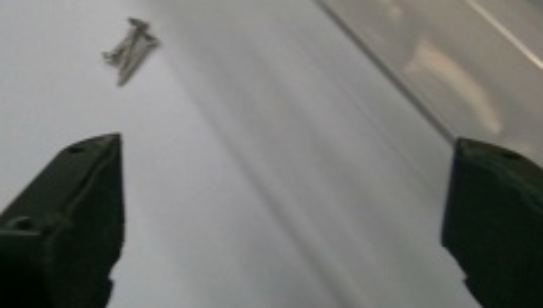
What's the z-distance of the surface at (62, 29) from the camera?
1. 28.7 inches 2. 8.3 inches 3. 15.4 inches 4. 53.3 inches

2. 8.3 inches

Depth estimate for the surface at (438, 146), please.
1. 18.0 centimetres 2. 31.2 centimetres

1. 18.0 centimetres

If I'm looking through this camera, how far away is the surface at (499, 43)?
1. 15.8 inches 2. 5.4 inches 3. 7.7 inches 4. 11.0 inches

3. 7.7 inches

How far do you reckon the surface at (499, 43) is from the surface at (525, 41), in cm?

0.9 centimetres

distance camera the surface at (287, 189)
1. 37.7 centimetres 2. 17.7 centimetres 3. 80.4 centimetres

2. 17.7 centimetres

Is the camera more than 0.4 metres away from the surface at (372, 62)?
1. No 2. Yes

1. No

